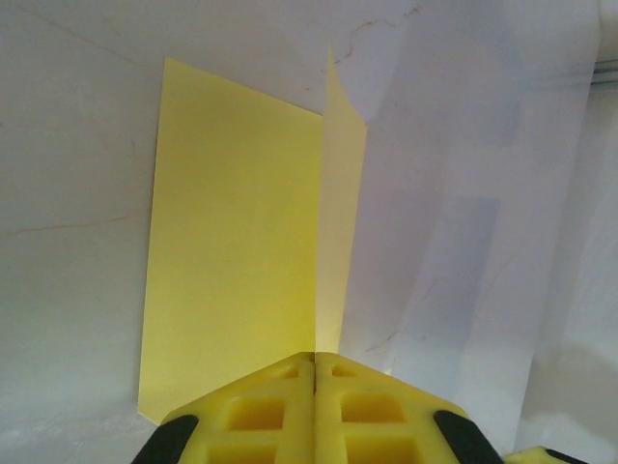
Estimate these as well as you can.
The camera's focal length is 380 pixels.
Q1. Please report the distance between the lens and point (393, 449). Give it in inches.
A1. approximately 2.4in

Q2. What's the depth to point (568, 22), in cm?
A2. approximately 43.0cm

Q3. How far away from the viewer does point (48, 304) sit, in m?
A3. approximately 0.093m

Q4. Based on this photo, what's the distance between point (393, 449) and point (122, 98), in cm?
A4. approximately 10.2cm

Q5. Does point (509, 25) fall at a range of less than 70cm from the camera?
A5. yes

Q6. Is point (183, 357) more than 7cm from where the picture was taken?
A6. yes

